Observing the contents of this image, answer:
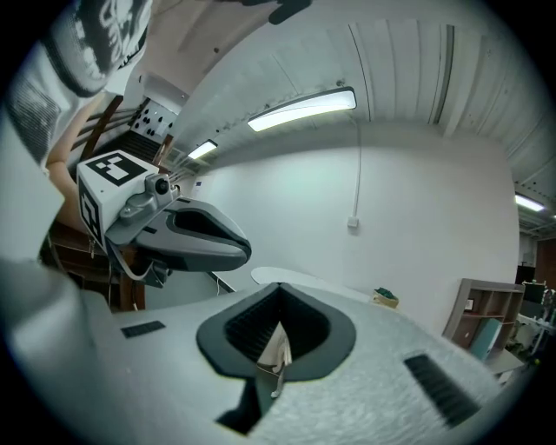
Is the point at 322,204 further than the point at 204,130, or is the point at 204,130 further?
the point at 204,130

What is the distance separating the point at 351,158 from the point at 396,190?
1.944 feet

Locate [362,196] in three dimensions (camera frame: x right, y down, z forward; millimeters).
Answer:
(821, -212, 1141)

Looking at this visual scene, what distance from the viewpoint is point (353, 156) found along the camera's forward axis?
1.272 meters

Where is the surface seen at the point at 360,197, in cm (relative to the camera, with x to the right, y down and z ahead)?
(79.9, -20.4, 115.4)

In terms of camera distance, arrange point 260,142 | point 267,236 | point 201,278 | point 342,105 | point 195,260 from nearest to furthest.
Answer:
point 195,260
point 342,105
point 267,236
point 201,278
point 260,142

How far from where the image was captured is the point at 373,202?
1071 mm

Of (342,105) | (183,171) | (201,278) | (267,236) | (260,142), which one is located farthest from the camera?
(183,171)

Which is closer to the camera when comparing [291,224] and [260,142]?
[291,224]

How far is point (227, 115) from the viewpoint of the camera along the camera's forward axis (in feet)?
5.637

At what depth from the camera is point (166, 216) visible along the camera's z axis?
0.104 meters

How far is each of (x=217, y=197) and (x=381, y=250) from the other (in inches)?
111.66

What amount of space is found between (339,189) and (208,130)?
2657 millimetres

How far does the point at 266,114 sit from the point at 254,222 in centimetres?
137.2

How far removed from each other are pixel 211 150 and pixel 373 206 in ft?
11.937

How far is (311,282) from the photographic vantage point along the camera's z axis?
1059 millimetres

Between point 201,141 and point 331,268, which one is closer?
point 331,268

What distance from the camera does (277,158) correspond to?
1.905 metres

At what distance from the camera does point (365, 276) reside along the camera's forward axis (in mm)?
973

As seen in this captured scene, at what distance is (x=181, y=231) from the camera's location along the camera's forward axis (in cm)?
9.5

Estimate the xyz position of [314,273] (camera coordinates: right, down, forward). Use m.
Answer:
(0.364, 0.551, 1.229)

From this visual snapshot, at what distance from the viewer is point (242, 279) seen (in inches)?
67.57

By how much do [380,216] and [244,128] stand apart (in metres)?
2.402
